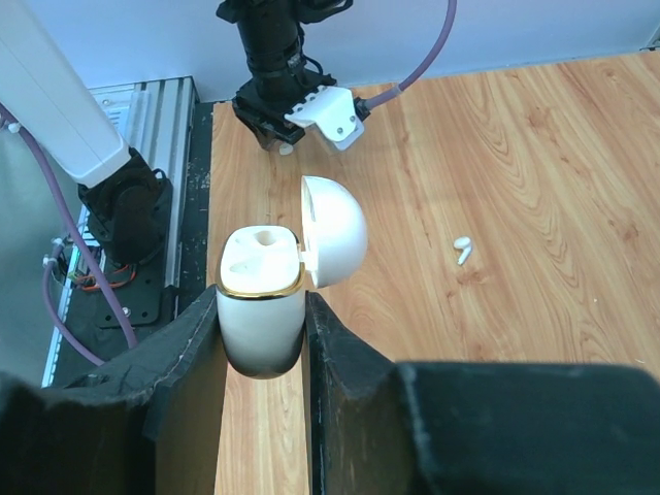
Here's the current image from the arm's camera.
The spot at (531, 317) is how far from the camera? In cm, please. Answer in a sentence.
I'd say 45.8 cm.
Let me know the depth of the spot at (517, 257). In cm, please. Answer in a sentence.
I'd say 49.4 cm.
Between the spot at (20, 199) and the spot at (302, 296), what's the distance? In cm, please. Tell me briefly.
roughly 60.0 cm
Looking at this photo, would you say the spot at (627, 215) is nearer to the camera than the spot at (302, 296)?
no
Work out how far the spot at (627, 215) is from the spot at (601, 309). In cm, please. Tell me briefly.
About 12.9 cm apart.
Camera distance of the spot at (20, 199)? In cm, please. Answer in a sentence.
Its depth is about 54.5 cm.
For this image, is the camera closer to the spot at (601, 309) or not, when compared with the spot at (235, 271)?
no
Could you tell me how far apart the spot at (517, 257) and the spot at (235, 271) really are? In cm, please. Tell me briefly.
About 44.8 cm, straight-line.
